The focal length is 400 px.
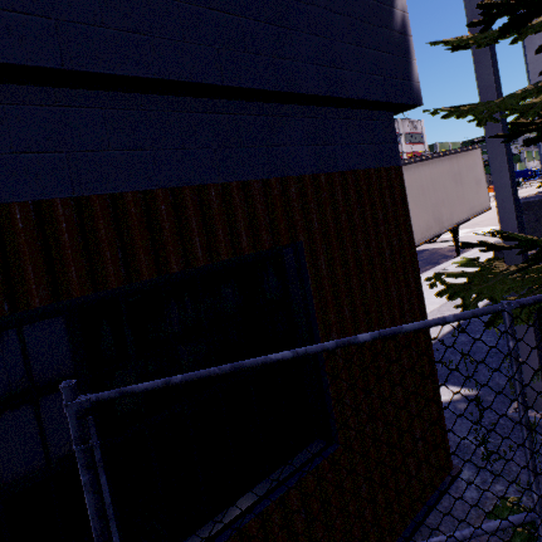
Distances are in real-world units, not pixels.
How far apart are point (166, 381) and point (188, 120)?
4.57 ft

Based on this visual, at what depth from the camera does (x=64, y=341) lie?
190cm

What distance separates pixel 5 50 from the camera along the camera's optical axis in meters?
1.45

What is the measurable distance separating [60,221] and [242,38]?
1.44m

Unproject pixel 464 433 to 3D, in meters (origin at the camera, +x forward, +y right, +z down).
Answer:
(4.62, 2.12, 1.75)

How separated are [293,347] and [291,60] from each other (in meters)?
1.93

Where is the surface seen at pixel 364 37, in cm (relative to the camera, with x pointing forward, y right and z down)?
(303, 73, -184)

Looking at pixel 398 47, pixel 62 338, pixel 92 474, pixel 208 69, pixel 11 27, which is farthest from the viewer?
pixel 398 47

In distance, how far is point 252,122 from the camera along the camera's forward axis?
2.51 metres

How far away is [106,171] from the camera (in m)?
1.89

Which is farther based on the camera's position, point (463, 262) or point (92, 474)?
point (463, 262)

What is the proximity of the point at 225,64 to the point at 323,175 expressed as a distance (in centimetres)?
113

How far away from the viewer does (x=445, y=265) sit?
1286 cm

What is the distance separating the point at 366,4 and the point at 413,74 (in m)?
0.77

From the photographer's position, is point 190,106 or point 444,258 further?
point 444,258

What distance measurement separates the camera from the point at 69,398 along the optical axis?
5.57 feet

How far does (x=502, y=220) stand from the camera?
436cm

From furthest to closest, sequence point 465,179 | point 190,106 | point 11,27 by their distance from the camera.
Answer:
point 465,179, point 190,106, point 11,27

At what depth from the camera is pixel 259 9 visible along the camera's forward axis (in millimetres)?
2313

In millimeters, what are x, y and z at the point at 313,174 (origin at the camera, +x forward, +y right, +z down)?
(2887, 309, -715)

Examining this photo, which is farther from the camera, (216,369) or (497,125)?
(497,125)

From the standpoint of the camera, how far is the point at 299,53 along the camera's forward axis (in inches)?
99.9

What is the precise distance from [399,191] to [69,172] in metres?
2.82
